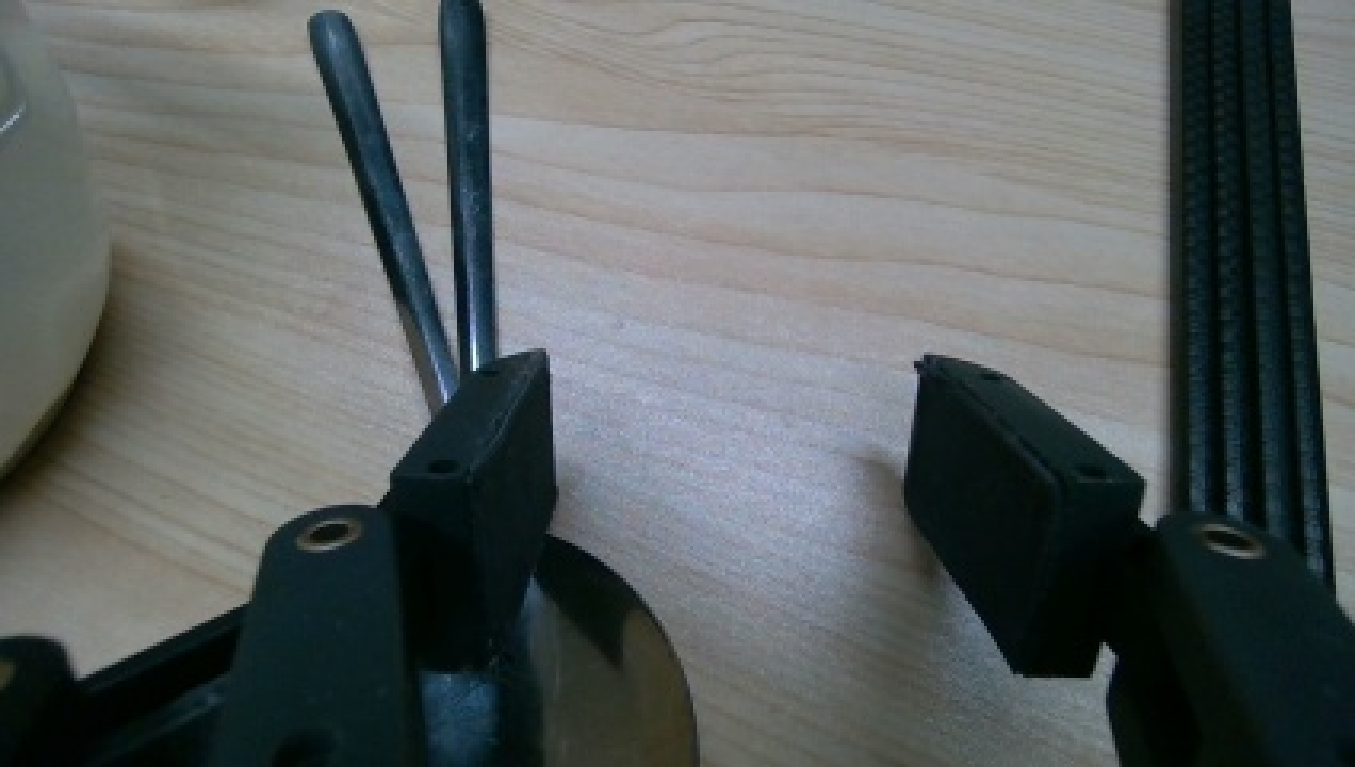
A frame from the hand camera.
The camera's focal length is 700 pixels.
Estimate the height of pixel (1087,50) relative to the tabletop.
0.0cm
